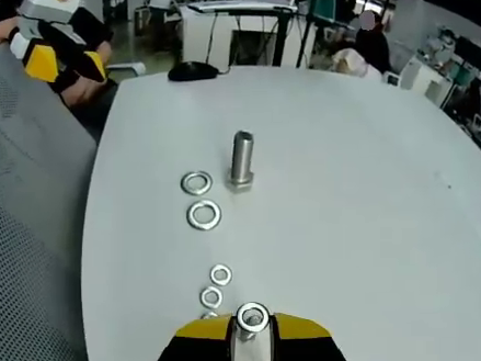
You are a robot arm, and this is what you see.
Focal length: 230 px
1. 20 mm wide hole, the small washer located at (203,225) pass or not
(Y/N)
N
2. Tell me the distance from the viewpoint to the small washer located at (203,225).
228 mm
